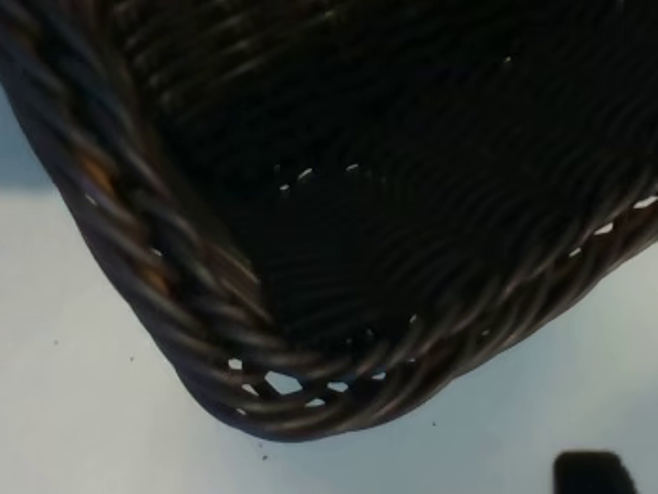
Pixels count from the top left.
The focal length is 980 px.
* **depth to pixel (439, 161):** 20.3 centimetres
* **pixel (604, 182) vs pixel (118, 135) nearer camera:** pixel (118, 135)
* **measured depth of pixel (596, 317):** 27.5 centimetres
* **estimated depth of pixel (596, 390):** 28.2 centimetres
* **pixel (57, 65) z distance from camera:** 14.0 centimetres
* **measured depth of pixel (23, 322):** 20.6 centimetres
